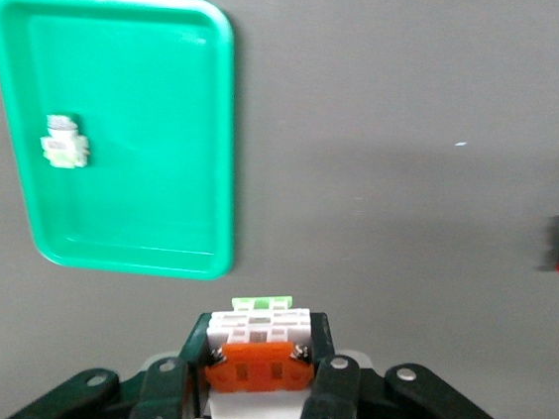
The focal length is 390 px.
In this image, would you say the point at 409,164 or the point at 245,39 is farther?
the point at 409,164

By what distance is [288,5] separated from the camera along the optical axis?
0.400 metres

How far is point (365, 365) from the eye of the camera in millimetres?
560

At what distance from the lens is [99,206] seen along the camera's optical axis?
515mm

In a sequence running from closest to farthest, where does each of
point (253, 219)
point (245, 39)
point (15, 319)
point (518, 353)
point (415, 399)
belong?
point (415, 399)
point (245, 39)
point (253, 219)
point (518, 353)
point (15, 319)

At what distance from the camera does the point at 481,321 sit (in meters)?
0.520

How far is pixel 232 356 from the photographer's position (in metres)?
0.127

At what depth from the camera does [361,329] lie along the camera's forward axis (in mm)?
546

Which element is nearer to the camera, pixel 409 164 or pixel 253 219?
pixel 409 164

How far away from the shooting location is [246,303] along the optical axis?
0.485ft

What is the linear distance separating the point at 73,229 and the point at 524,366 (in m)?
0.666

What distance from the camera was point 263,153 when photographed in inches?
18.24

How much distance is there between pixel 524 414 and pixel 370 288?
327mm

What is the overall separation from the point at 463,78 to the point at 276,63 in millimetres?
205

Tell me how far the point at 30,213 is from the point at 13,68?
0.176m

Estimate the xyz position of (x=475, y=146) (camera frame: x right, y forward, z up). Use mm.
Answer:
(225, 433, 73)

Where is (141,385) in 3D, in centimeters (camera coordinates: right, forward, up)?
(-4.1, 11.5, -5.3)

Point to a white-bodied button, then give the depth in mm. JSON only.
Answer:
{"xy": [264, 333], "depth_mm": 133}
